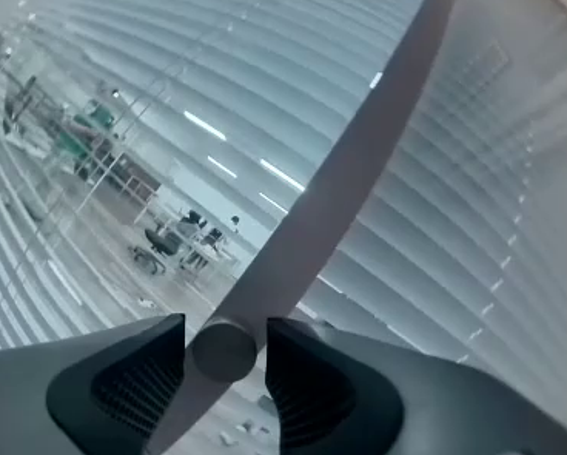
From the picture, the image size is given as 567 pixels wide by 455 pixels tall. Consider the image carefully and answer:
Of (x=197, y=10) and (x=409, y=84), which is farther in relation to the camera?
(x=197, y=10)

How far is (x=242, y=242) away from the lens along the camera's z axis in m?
0.16

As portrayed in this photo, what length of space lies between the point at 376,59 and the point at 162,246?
0.25m

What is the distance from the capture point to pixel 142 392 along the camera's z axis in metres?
0.06

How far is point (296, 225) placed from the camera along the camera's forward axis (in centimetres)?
12.0

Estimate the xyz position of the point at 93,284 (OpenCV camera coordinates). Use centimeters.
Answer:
(-15.2, 5.1, 15.0)

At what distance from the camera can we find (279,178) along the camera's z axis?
0.553 feet

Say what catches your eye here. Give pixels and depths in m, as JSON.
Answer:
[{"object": "round knob", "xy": [222, 349], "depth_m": 0.101}]

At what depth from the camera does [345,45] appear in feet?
0.62

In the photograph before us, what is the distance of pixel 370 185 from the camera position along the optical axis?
0.13 metres

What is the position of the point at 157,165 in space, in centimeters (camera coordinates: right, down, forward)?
(-10.1, -5.0, 16.6)

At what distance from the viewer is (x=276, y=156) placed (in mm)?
171

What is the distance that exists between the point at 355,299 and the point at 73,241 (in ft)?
0.76

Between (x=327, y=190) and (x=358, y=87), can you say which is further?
(x=358, y=87)

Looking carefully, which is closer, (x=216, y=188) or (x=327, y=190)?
(x=327, y=190)

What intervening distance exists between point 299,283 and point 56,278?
0.21 m

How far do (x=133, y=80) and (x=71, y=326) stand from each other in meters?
0.24

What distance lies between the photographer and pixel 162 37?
18.0 centimetres
